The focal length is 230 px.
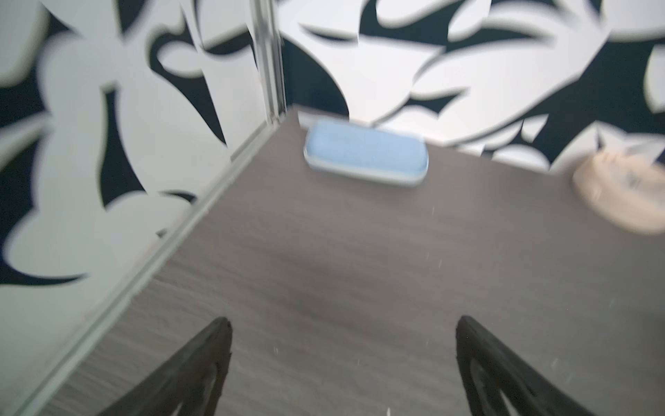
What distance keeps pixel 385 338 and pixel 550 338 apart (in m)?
0.158

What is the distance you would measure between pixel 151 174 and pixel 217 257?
0.128 meters

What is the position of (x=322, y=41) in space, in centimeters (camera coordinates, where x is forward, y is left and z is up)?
(40.0, 2.2, 25.9)

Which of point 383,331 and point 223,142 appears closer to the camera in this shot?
point 383,331

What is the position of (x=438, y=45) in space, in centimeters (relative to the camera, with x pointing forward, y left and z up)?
(35.9, -15.9, 22.8)

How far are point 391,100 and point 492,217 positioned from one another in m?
0.251

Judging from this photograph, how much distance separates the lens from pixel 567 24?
1.011 feet

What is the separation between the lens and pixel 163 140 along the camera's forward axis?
28.2 cm

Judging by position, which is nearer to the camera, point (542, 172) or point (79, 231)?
point (79, 231)

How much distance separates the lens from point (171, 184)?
0.303 metres

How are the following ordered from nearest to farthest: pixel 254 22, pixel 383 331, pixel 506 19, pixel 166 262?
pixel 383 331 → pixel 166 262 → pixel 506 19 → pixel 254 22

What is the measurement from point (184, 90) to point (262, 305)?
0.264m

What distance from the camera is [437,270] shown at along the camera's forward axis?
255 millimetres

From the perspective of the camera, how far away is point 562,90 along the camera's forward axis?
1.153 feet

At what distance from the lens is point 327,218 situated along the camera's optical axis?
291mm

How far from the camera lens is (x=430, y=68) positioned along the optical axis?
38.1 cm

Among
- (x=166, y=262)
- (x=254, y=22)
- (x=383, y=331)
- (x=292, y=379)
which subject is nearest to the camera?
(x=292, y=379)

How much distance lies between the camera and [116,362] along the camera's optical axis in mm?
187

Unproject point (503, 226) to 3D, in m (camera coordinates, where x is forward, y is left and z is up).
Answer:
(0.304, -0.220, -0.028)

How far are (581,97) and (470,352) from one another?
1.518 feet

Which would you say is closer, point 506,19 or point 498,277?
point 498,277

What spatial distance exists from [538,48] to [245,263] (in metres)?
0.476

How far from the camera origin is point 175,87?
11.00 inches
